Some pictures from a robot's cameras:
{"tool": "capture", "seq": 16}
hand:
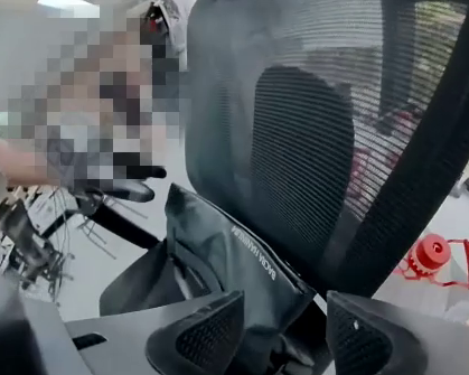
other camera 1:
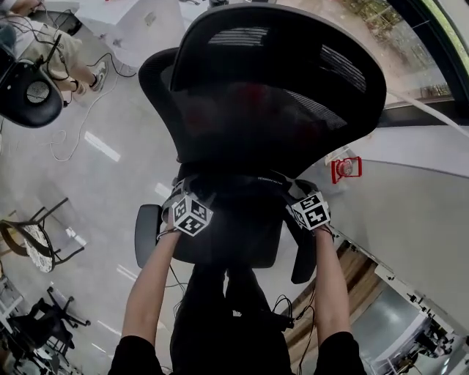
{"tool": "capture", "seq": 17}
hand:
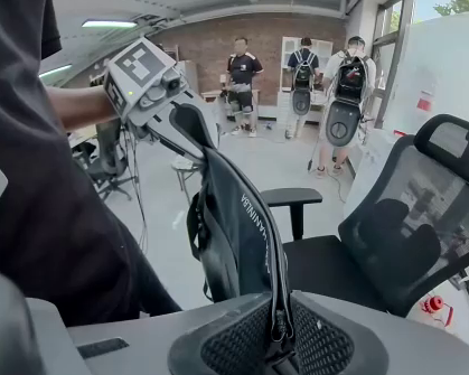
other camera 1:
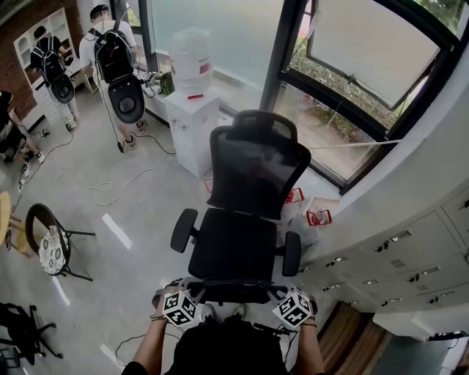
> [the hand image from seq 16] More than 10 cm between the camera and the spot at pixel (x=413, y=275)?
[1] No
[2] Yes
2
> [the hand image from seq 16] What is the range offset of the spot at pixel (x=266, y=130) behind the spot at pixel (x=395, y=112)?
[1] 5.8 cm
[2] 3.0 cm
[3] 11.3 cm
3
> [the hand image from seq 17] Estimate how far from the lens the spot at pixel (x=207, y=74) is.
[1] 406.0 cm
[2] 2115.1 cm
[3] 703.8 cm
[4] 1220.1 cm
1
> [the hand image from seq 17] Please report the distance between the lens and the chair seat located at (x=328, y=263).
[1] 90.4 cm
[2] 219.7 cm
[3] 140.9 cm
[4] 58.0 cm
4
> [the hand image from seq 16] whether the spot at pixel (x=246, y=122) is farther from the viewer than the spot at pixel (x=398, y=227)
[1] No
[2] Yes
2
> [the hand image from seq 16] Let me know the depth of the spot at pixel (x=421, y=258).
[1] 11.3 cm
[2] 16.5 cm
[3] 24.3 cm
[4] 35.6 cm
2
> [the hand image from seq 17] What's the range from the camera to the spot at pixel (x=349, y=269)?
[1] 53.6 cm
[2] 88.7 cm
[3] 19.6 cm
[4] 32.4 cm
1
